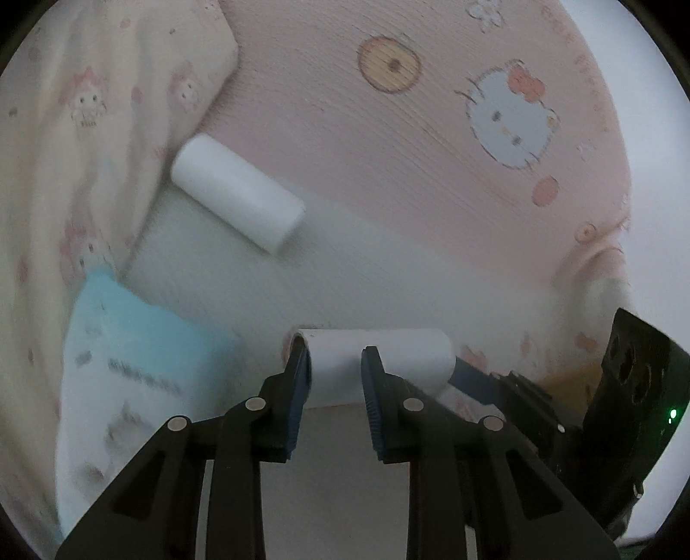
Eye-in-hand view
camera-nearest of the spot at <323, 279> and the spot at <516, 144>: The spot at <323, 279>
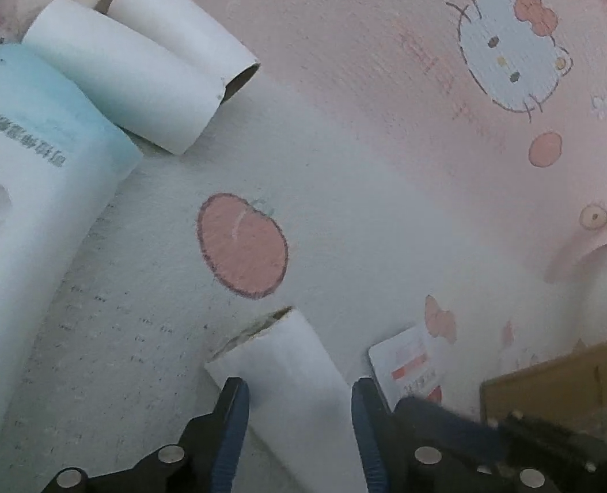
camera-nearest of the spot at <294, 283> and the spot at <468, 282>: The spot at <294, 283>
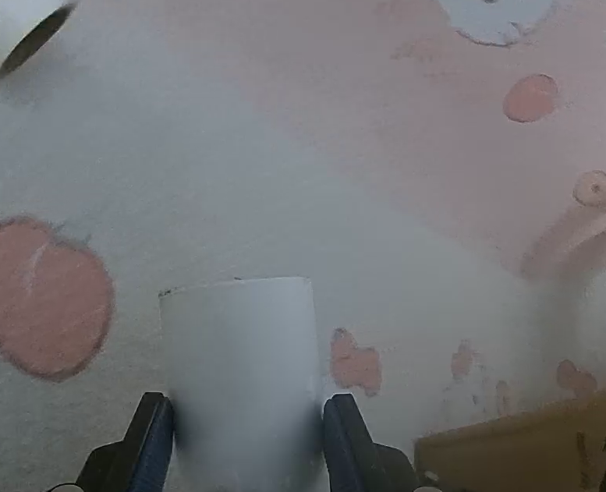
camera-nearest of the spot at <579, 413> and the spot at <196, 277>: The spot at <196, 277>
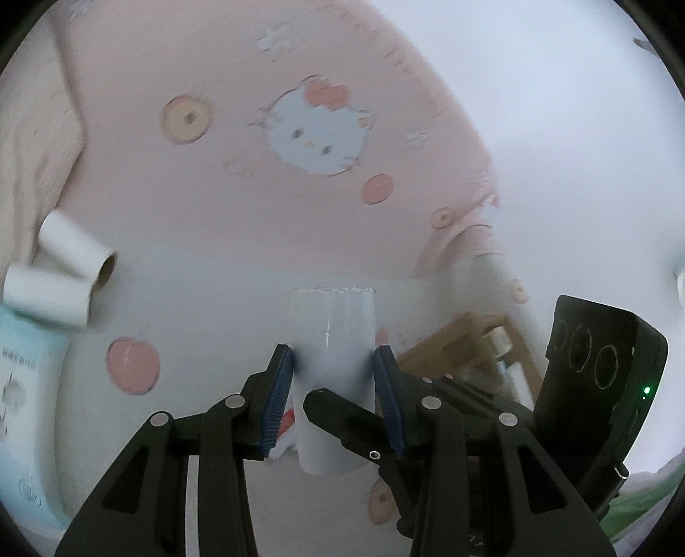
camera-nearest of the spot at <176, 265> and the spot at <364, 236>: The spot at <176, 265>
